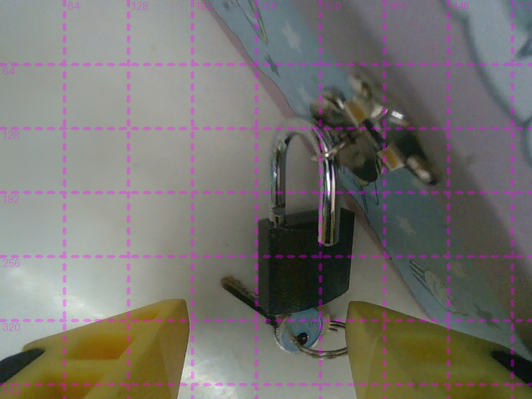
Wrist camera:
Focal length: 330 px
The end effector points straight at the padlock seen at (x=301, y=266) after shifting 0.01 meters right and 0.01 meters up.
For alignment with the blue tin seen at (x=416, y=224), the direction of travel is right.
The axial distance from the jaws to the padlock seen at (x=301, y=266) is 0.01 meters.
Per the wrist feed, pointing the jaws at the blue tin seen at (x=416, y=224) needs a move up.
